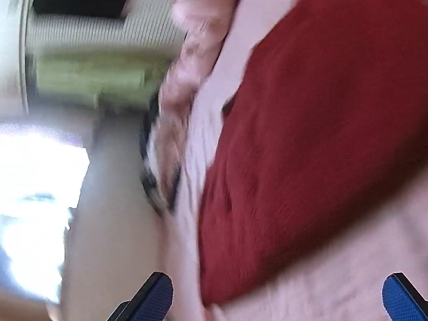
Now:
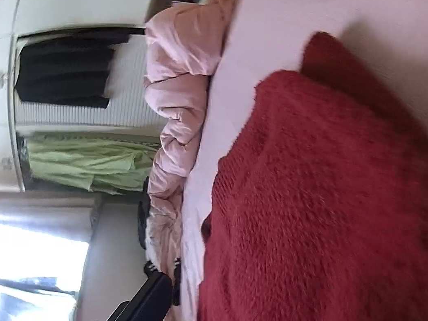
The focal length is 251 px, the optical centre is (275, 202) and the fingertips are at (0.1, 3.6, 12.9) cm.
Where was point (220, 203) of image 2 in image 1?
[251, 76]
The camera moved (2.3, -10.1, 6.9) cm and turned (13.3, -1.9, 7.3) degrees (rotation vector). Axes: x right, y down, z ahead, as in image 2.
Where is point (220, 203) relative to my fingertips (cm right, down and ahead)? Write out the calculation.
Same point in image 1: (251, 76)
Lens distortion: too large to triangulate
Estimated depth ≈ 26.8 cm
Right of the camera = (x - centre x) * depth / focal length = (220 - 275) * 26.8 / 251 = -5.9 cm
Down from the camera = (y - centre y) * depth / focal length = (203 - 202) * 26.8 / 251 = 0.1 cm
Offset = (right, down, depth) - fingertips = (-5.9, 0.1, 26.8) - (0.1, 3.6, 12.9) = (-6.0, -3.5, 13.9) cm
Between the fingers? no
